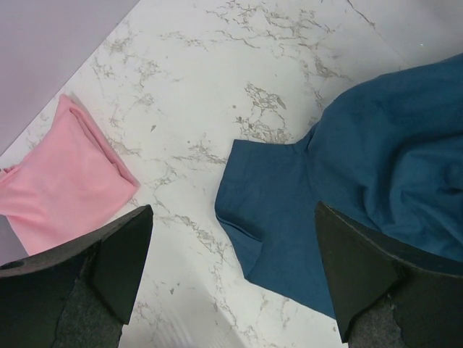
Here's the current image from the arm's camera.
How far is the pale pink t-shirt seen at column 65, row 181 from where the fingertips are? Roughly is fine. 0.38 m
